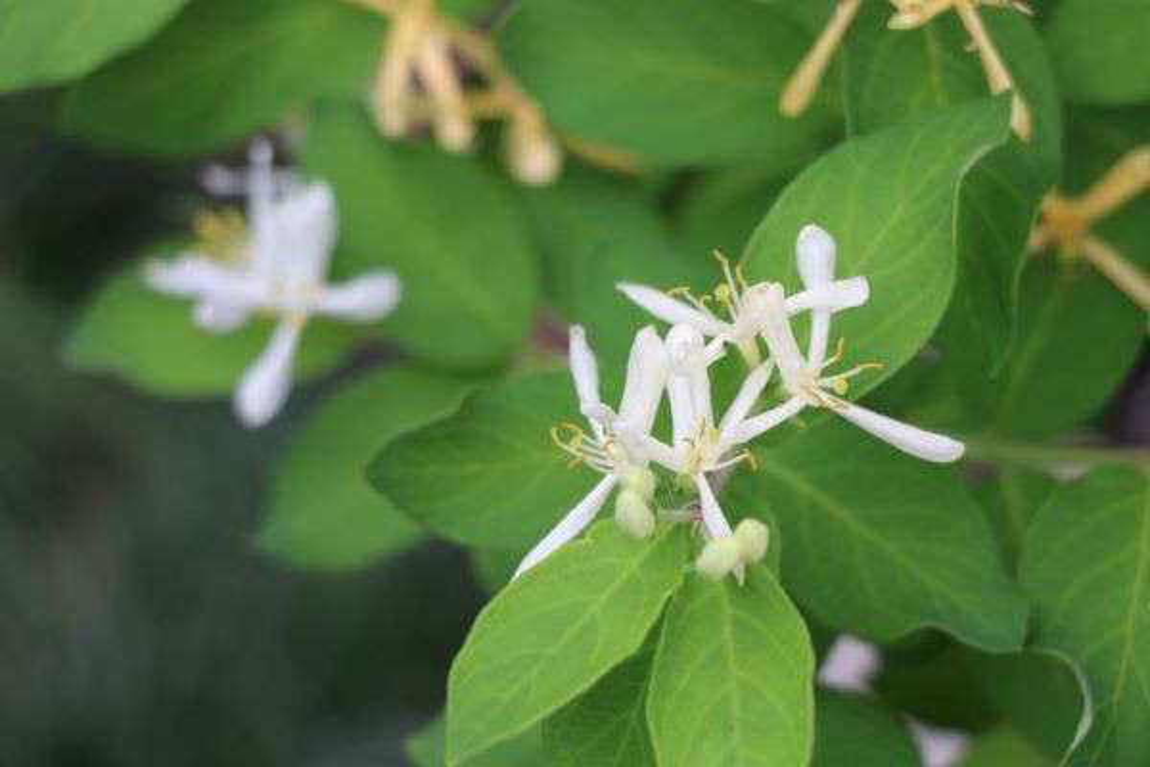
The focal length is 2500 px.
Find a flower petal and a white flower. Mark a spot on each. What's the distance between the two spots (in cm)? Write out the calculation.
Flower petal: at (903, 434), depth ≈ 24.1 cm
White flower: at (708, 445), depth ≈ 23.7 cm
Offset across the image ≈ 1.9 cm
Depth offset = 24.1 - 23.7 = 0.4 cm
Distance = sqrt(offset across the image^2 + depth offset^2) = sqrt(1.9^2 + 0.4^2) = 1.9 cm
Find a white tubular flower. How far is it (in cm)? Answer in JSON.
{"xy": [610, 441], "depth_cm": 23.7}
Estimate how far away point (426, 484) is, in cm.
25.9
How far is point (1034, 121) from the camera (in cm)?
25.9
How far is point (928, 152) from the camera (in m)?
0.244
